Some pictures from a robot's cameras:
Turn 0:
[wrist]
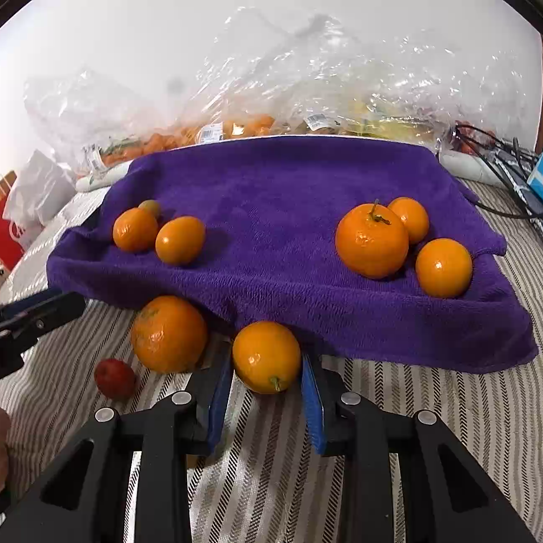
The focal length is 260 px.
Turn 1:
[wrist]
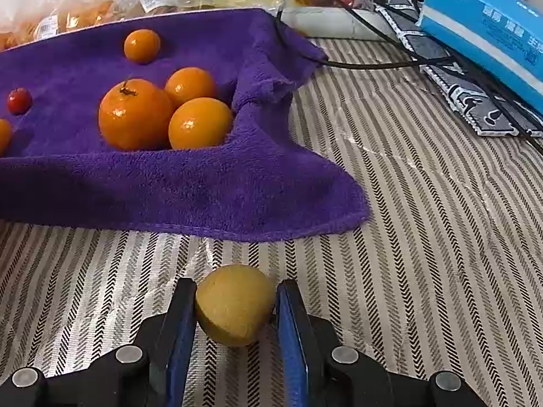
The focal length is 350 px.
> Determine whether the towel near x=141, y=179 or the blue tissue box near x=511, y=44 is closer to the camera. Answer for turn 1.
the towel
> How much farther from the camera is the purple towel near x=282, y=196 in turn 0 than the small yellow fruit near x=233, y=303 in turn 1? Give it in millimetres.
117 mm
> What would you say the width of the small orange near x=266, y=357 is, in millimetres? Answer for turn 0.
approx. 29 mm
